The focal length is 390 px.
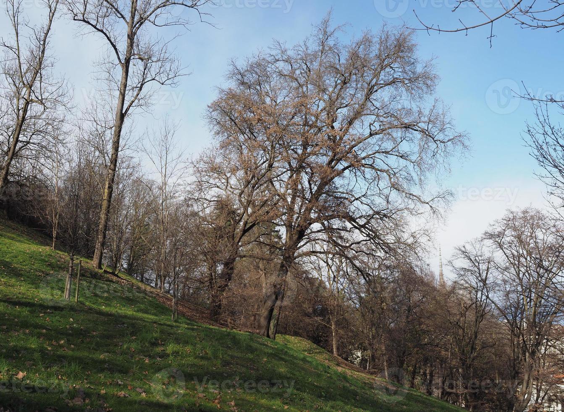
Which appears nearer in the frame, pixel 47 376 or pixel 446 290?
pixel 47 376

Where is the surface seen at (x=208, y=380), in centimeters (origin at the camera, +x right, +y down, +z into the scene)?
(-141, 336, 743)

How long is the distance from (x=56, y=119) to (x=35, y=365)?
67.3ft

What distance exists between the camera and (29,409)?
15.1 feet

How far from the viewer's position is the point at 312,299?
90.6ft

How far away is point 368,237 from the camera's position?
15.8 m

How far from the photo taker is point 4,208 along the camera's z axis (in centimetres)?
2861

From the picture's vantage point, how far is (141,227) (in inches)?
1175

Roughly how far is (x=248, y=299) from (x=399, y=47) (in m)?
13.9

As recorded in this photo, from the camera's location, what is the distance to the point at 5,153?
920 inches

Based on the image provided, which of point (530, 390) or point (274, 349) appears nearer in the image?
point (274, 349)

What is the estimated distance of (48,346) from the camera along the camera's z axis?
6461 mm

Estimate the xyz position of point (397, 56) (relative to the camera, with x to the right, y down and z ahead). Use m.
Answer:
(4.87, -6.33, 16.34)

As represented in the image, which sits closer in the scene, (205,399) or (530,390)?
(205,399)

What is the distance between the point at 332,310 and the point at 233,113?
18.4 meters

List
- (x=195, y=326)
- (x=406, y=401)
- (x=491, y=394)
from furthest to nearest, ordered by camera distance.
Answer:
(x=491, y=394)
(x=406, y=401)
(x=195, y=326)

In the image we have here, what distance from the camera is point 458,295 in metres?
29.7

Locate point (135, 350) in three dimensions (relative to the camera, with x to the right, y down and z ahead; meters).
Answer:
(-2.89, 2.85, 7.62)

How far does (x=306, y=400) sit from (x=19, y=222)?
28.0 metres

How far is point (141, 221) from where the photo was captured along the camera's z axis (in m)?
29.5

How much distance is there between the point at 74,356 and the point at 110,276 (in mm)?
8620

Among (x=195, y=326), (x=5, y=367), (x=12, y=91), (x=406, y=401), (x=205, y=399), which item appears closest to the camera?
(x=5, y=367)

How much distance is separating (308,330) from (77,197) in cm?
2755
